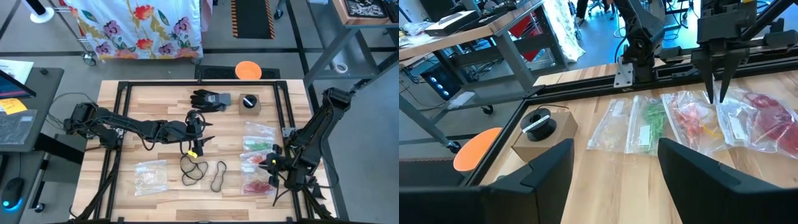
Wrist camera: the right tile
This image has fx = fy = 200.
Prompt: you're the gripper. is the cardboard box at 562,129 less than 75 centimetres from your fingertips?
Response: Yes

